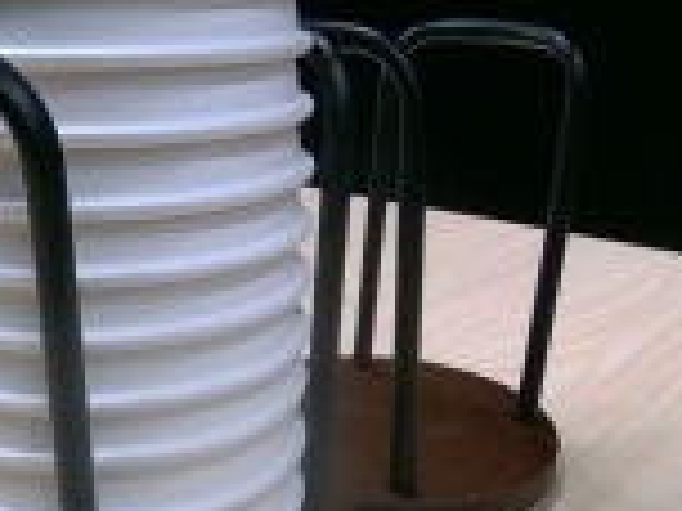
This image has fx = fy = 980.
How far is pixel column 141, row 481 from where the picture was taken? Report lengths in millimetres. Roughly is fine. 179
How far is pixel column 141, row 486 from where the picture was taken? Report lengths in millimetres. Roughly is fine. 180
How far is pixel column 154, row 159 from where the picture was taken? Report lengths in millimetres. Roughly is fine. 165
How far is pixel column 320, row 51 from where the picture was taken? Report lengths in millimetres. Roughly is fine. 207
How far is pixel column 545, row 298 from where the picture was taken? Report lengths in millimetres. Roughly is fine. 299
